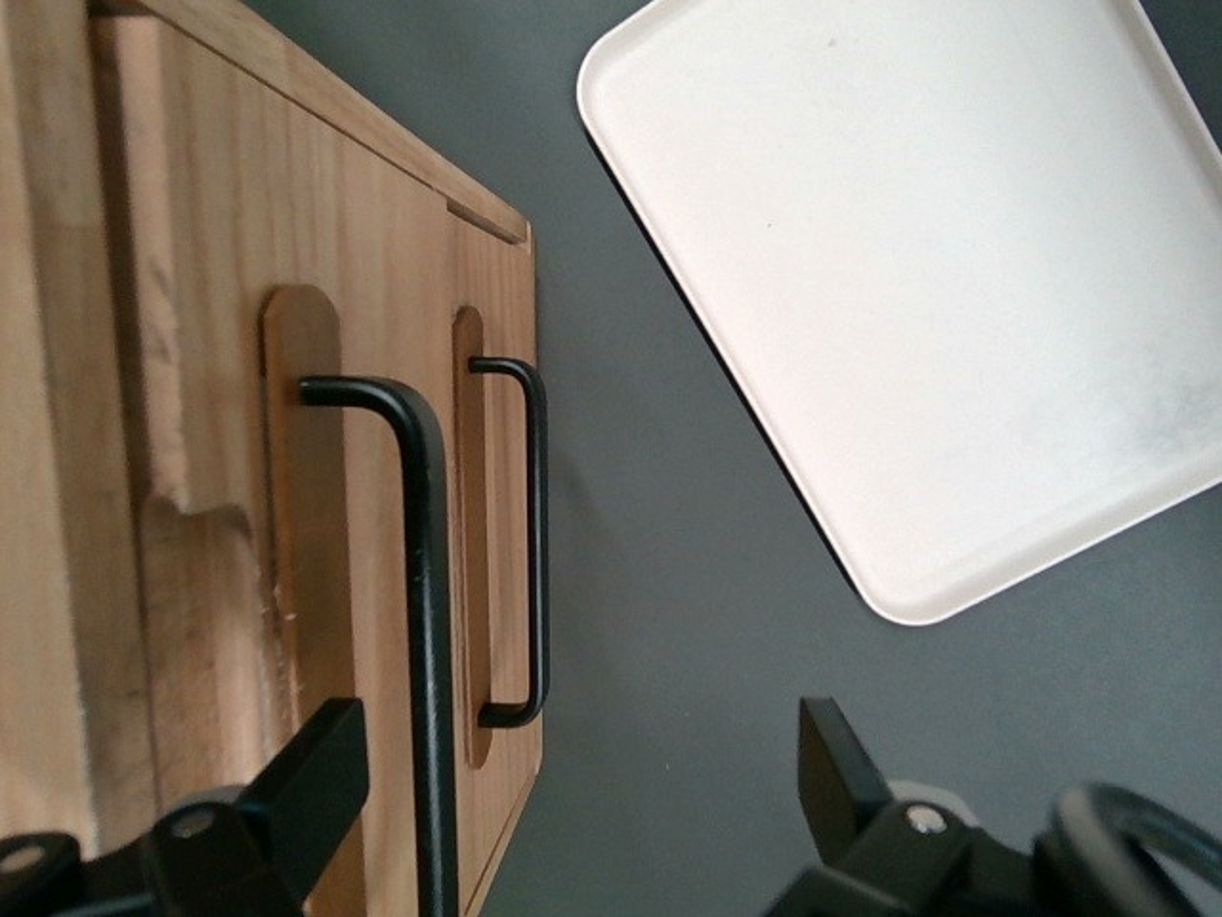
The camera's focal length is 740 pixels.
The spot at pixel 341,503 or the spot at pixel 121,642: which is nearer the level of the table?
The spot at pixel 341,503
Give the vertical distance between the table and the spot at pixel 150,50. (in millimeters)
About 311 mm
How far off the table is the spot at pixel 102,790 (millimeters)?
About 333 mm
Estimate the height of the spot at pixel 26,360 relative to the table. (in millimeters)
About 333 mm
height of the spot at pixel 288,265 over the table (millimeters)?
About 274 mm
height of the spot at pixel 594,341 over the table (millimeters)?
About 0 mm
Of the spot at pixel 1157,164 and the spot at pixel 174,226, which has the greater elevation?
The spot at pixel 174,226
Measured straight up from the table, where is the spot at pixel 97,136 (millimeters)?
About 318 mm
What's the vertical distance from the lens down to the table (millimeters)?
About 436 mm
